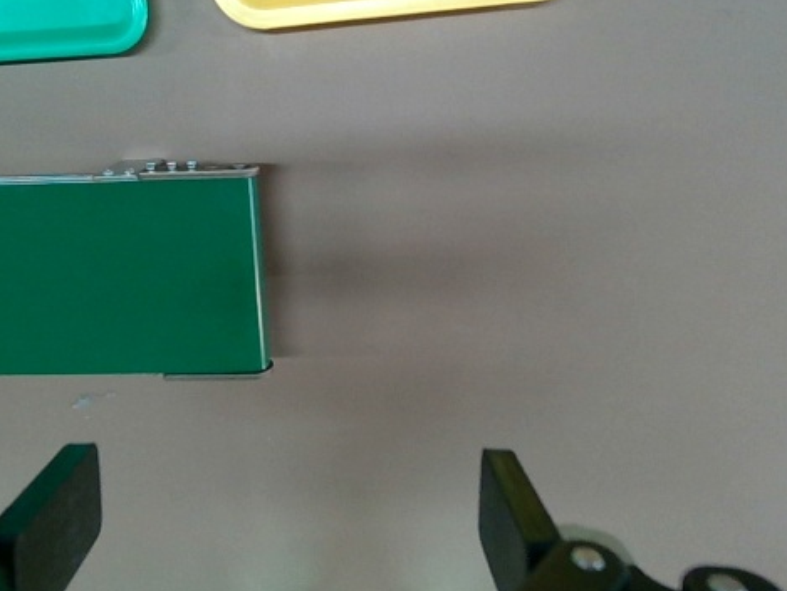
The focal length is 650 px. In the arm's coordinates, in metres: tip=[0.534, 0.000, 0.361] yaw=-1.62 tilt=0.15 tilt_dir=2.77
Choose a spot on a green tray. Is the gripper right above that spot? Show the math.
Green tray: at (125, 271)
Spot straight below the gripper: (342, 186)
Gap right in the picture ≈ -0.157 m
Gap up in the picture ≈ -0.049 m
Picture right, in the arm's axes = (cos(yaw), sin(yaw)) = (cos(-1.62), sin(-1.62)) = (-0.049, -0.999)
Picture up, in the arm's axes = (-sin(yaw), cos(yaw)) = (0.999, -0.049)
Move = gap right × picture right + gap up × picture up = -0.157 × (-0.049, -0.999) + (-0.049) × (0.999, -0.049) = (-0.041, 0.159) m
Target = tip + move = (0.534, 0.000) + (-0.041, 0.159) = (0.493, 0.159) m
Length of the move = √((-0.041)² + 0.159²) = 0.164 m
Lined up (within 0.02 m)? 0.164 ≥ 0.02, so no
